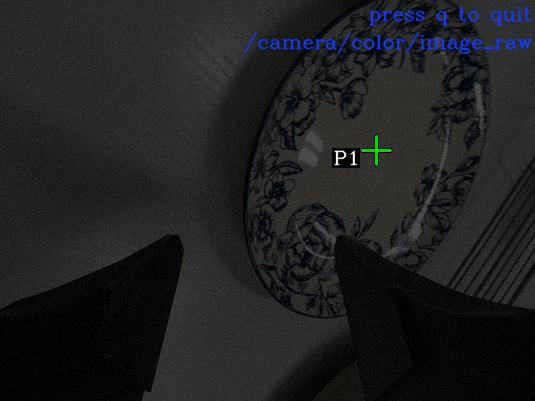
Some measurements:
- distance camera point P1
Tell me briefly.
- Somewhere near 22.2 centimeters.
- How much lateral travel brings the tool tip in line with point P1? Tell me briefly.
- Around 7.9 centimeters to the right.
